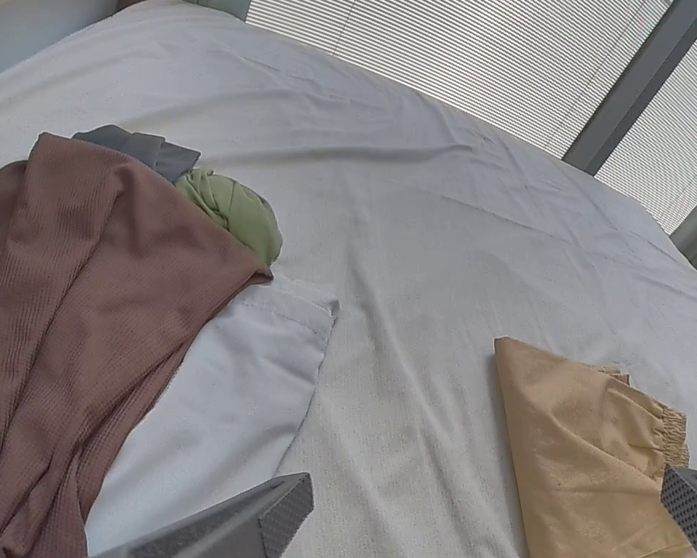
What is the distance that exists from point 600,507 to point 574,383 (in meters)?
0.135

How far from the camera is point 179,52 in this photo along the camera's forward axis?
0.687m

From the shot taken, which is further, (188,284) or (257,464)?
(188,284)

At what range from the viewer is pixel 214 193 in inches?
13.99

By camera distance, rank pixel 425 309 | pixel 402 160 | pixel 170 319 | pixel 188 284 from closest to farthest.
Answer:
pixel 170 319 → pixel 188 284 → pixel 425 309 → pixel 402 160

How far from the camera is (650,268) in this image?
76.6 centimetres

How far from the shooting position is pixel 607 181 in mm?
1310

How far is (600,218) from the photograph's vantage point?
887 mm

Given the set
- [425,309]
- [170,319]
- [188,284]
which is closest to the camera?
[170,319]

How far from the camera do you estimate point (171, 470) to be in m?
0.208

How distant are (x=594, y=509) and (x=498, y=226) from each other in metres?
0.474

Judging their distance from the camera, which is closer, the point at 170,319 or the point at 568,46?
the point at 170,319

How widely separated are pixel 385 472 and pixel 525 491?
0.119 metres

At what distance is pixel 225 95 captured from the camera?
0.611m

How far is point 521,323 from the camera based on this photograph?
44.2cm

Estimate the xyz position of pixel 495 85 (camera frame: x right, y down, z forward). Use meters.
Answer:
(0.483, -0.704, 1.188)

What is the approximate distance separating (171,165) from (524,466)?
426mm

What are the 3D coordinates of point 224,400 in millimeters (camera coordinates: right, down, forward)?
(-85, 78, 250)

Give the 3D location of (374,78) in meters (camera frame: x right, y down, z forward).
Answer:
(0.047, -0.571, 1.020)

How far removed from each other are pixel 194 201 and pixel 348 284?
17.1cm

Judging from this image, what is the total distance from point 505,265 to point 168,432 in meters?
0.471

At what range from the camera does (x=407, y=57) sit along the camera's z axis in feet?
3.758

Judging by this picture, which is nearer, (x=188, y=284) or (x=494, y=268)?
(x=188, y=284)
